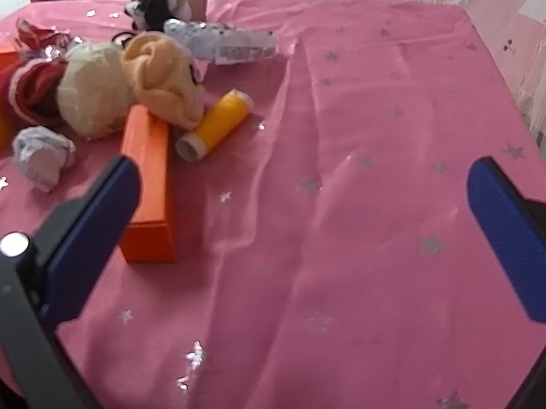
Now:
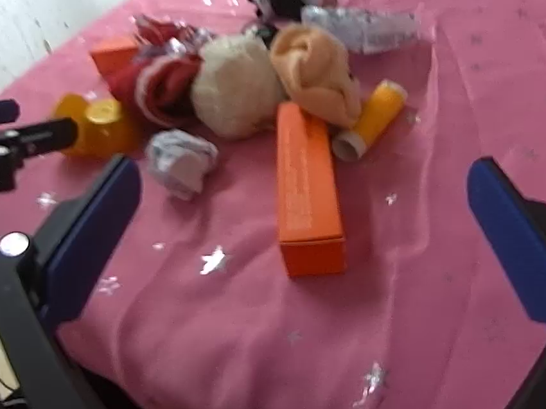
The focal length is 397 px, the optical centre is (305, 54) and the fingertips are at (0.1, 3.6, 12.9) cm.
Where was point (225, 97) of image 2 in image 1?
[83, 98]
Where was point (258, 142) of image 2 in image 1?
[112, 142]
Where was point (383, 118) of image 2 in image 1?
[226, 123]
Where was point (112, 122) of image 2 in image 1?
out of view
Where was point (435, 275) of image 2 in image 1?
[259, 267]
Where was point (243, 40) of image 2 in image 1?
[104, 46]
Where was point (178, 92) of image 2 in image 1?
[44, 92]
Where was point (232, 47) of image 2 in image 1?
[92, 51]
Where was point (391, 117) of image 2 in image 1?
[235, 123]
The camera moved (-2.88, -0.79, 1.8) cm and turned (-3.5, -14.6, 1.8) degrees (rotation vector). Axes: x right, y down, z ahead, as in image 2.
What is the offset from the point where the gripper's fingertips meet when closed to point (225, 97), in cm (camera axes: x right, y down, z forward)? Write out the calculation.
In image 1: (83, 98)
Lens distortion: too large to triangulate
Depth ≈ 20.6 cm
Right of the camera ≈ -4.3 cm
Down from the camera ≈ 2.3 cm
Offset = (right, down, depth) − fingertips = (-4.3, 2.3, 20.6) − (0.1, 3.6, 12.9) = (-4.4, -1.3, 7.7) cm
Is that point where the fingertips would close? no
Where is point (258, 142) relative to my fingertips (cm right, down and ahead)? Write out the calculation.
In image 1: (112, 142)
Lens distortion: too large to triangulate
Depth ≈ 21.7 cm
Right of the camera ≈ -2.6 cm
Down from the camera ≈ 5.0 cm
Offset = (right, down, depth) − fingertips = (-2.6, 5.0, 21.7) − (0.1, 3.6, 12.9) = (-2.7, 1.4, 8.8) cm
Is that point where the fingertips would close? no
